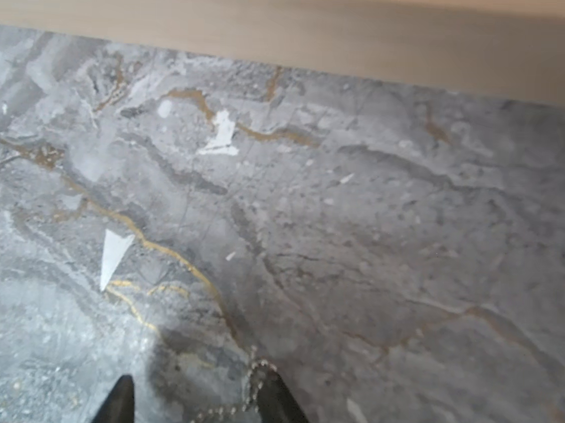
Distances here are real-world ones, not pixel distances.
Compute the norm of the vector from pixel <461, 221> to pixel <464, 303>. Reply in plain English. The Euclidean distance from pixel <461, 221> to pixel <464, 303> measures 20 mm.
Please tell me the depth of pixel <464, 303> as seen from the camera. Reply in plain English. The camera is separated from pixel <464, 303> by 101 mm.
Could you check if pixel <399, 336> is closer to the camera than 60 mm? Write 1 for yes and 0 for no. 0
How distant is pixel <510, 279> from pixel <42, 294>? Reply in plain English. The Euclidean distance from pixel <42, 294> to pixel <510, 279> measures 137 mm.
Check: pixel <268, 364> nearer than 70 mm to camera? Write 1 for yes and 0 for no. 0
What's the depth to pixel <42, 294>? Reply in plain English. Looking through the camera, pixel <42, 294> is about 100 mm away.
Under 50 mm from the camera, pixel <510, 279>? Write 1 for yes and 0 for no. 0
